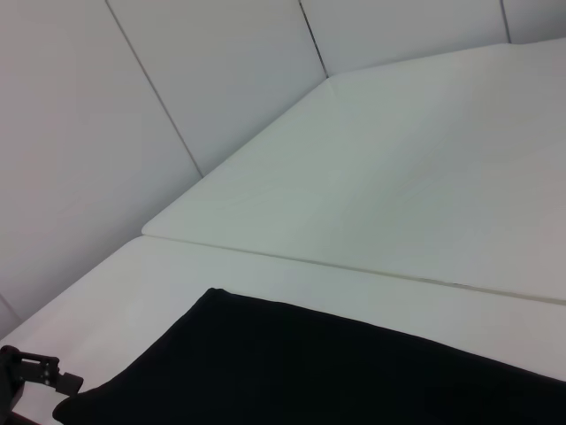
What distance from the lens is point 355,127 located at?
0.905m

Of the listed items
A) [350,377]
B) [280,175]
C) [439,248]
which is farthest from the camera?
[280,175]

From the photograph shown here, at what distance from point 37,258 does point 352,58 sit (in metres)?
0.733

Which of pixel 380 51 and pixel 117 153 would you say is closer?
pixel 117 153

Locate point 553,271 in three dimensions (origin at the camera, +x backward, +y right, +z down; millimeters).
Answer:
(-448, 219, 48)

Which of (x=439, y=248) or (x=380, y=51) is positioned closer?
(x=439, y=248)

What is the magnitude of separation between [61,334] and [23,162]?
28.9 centimetres

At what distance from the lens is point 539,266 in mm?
460

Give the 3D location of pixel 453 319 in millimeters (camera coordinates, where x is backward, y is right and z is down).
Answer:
(-448, 137, 88)

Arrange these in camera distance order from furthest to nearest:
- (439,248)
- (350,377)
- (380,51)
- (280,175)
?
(380,51) → (280,175) → (439,248) → (350,377)

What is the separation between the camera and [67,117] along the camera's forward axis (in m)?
0.873

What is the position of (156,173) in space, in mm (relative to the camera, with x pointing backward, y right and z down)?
(-988, -243, -73)

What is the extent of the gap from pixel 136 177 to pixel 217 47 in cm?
29.7

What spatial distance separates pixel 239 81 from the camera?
3.533 feet

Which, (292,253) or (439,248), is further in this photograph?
(292,253)

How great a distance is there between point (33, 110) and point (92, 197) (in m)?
0.166

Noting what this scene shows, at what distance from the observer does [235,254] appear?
702 millimetres

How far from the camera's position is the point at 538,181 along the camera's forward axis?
1.844 feet

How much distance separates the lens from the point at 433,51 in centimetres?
103.4

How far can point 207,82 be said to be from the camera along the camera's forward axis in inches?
40.55

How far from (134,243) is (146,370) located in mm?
368

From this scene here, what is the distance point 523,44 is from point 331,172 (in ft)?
1.341

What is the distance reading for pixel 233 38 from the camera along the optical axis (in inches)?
41.45
